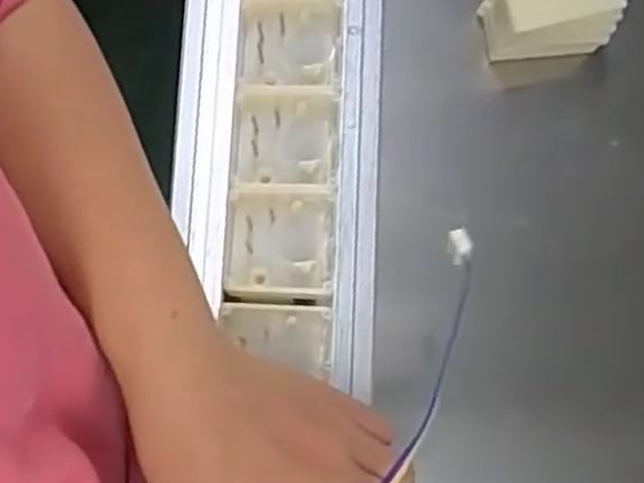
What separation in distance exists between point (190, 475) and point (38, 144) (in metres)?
0.145

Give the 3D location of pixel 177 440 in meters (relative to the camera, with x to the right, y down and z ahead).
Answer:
(-0.058, 0.079, 0.305)

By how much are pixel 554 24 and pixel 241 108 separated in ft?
0.794

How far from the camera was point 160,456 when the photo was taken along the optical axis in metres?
0.307

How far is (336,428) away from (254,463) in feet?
0.131

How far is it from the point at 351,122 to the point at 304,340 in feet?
0.378

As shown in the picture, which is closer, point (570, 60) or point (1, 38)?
point (1, 38)

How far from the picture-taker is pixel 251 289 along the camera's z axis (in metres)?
0.367

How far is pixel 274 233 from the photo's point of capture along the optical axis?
0.384 meters

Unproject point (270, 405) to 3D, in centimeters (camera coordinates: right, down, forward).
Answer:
(-2.2, 6.7, 31.8)

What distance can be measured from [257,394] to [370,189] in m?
0.130

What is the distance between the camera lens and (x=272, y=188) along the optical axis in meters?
0.375

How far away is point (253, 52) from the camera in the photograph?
40.6cm

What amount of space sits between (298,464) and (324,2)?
0.226 metres

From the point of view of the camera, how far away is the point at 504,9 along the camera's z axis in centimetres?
52.8

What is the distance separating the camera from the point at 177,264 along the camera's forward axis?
0.328 m

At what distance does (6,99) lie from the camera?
304mm

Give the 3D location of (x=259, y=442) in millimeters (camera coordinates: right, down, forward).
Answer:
(-25, 79, 307)

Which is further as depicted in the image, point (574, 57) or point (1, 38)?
point (574, 57)

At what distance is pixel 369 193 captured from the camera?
0.401 metres
